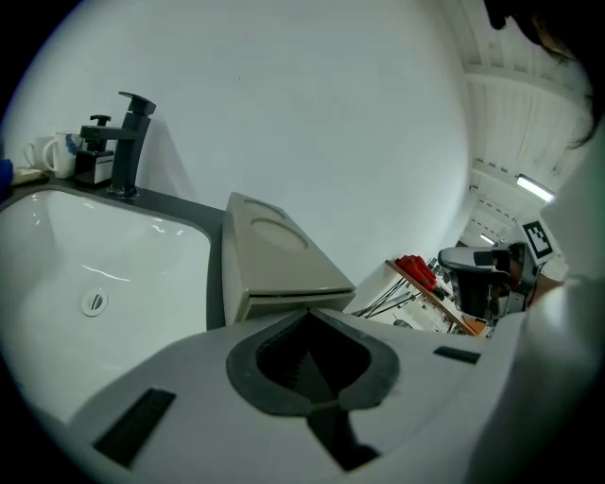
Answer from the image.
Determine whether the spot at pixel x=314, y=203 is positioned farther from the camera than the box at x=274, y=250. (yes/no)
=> Yes
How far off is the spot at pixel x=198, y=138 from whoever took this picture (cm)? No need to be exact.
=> Around 21 centimeters
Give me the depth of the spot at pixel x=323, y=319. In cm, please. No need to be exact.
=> Around 8 centimeters
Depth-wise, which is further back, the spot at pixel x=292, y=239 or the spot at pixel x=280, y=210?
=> The spot at pixel x=280, y=210
